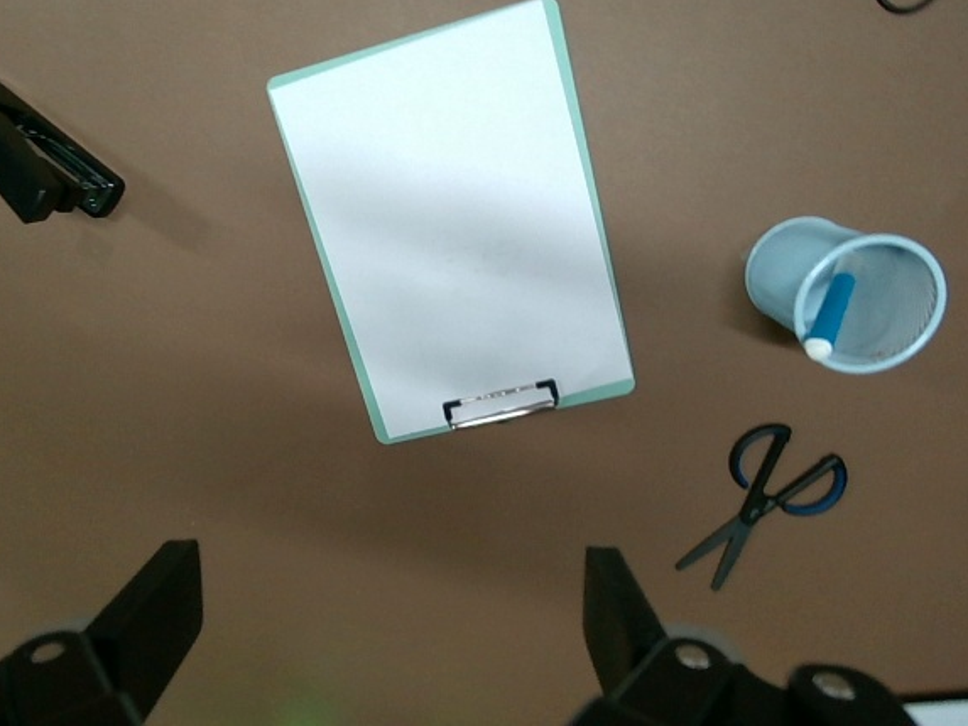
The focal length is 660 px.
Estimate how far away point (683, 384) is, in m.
0.53
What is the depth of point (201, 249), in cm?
53.6
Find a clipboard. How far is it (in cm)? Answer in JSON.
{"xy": [451, 218], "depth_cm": 50.9}
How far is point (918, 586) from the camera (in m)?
0.56
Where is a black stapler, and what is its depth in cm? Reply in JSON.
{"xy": [24, 167], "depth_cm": 44.4}
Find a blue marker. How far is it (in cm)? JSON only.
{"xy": [828, 314], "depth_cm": 42.3}
